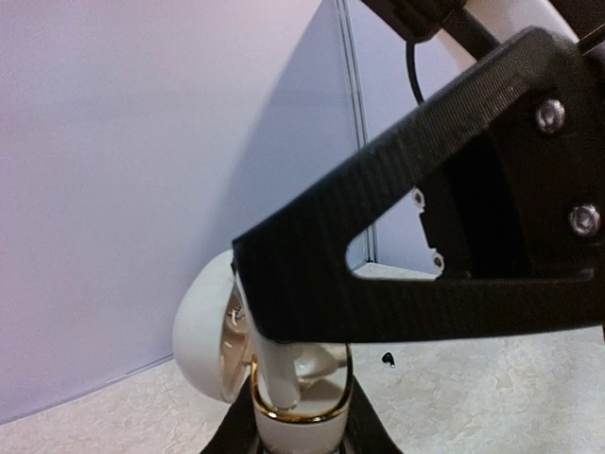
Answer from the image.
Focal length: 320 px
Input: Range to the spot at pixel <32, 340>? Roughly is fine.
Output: 413 millimeters.
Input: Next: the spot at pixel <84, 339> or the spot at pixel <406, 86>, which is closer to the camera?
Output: The spot at pixel <84, 339>.
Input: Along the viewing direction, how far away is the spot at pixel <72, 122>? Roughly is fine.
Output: 447 millimeters.
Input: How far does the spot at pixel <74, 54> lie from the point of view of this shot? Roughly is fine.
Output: 426 millimeters.
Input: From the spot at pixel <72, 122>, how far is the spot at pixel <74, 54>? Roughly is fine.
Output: 129 millimeters.
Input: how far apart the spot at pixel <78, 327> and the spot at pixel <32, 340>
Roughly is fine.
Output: 98 millimeters.
